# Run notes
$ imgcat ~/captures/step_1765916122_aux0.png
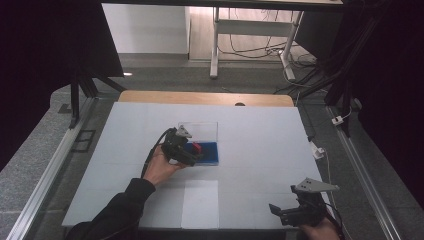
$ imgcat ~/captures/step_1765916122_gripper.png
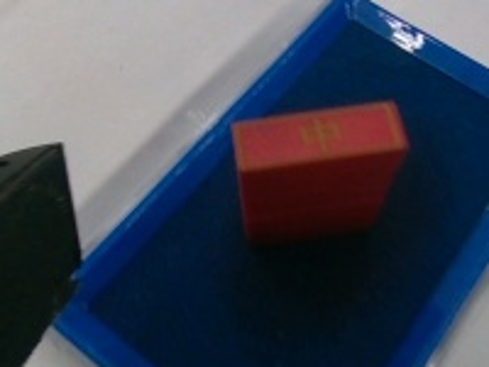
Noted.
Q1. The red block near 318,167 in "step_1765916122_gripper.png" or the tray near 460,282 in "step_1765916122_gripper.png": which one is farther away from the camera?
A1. the tray

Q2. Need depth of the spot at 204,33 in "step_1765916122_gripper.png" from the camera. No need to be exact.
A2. around 188 millimeters

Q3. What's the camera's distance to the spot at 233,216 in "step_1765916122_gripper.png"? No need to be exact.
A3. around 140 millimeters

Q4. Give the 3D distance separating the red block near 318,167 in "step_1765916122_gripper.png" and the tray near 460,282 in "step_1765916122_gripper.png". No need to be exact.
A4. around 53 millimeters

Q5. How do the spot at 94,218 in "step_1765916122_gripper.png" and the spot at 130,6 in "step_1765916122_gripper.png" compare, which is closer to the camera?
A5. the spot at 94,218 in "step_1765916122_gripper.png"

